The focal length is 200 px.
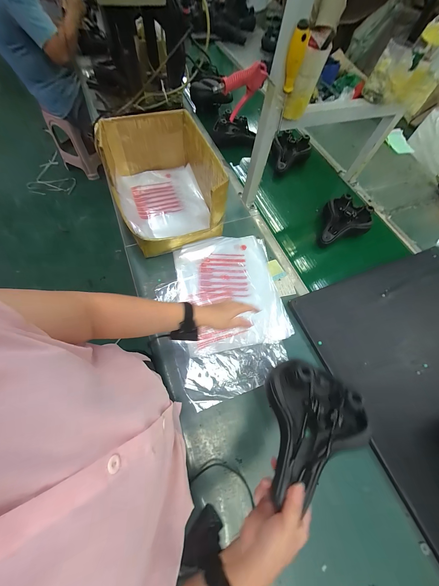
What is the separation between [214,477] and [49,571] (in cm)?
44.1

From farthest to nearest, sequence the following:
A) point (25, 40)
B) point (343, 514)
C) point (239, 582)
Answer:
point (25, 40)
point (343, 514)
point (239, 582)

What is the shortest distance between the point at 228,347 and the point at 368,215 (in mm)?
703

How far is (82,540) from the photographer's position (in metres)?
0.127

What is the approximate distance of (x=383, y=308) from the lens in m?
0.661

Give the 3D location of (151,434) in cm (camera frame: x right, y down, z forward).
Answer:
(-7.3, 15.3, 21.3)

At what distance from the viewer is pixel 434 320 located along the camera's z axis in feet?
2.233

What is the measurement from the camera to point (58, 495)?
13.0 cm

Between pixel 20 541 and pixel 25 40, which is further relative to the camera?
pixel 25 40

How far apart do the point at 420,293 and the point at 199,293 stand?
0.734 metres

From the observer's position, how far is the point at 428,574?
41.6 centimetres

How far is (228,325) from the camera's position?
45.5 centimetres

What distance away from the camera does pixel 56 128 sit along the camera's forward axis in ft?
4.537

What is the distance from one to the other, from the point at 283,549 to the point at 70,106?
1.906 metres

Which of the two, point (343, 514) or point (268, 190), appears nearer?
point (343, 514)

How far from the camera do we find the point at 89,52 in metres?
1.105

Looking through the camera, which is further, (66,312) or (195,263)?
(195,263)

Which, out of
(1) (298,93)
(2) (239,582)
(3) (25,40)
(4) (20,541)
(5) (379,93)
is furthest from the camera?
(3) (25,40)

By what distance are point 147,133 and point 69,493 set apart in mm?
933

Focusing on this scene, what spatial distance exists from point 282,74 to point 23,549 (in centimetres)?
81.1

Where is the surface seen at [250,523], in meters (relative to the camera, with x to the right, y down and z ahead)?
(0.047, 0.348, 0.301)

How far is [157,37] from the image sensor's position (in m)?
0.972

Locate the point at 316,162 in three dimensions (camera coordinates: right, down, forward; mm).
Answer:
(442, -591, 965)
